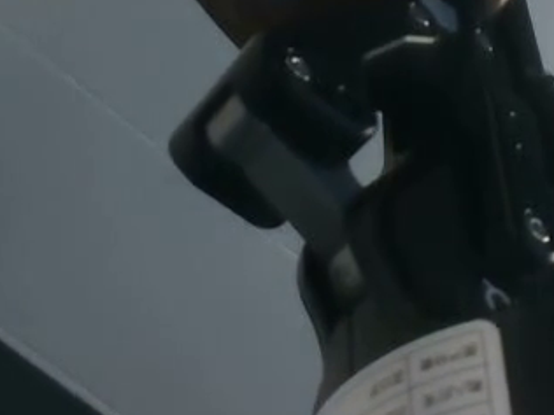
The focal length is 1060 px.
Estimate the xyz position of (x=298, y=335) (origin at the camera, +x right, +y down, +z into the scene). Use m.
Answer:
(0.033, 0.191, 1.601)

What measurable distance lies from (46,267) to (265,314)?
33.4 centimetres

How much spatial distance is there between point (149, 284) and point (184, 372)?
156 millimetres

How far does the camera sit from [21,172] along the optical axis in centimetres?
155.9

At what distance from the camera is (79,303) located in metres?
1.637

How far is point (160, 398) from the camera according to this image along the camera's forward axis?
1687 millimetres

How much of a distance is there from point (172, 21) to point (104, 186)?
0.273 m

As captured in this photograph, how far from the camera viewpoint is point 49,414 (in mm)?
1657

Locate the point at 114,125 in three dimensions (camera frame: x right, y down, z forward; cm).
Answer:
(-22.7, -11.6, 150.3)

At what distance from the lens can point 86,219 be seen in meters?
1.575

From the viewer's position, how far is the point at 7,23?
1.466 m

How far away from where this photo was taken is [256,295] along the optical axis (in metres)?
1.582

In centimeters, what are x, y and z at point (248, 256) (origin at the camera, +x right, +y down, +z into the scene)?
(-4.2, 7.1, 155.7)

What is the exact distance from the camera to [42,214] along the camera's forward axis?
158.2cm

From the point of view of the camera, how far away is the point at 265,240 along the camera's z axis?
1541 millimetres

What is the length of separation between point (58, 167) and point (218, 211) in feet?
0.778
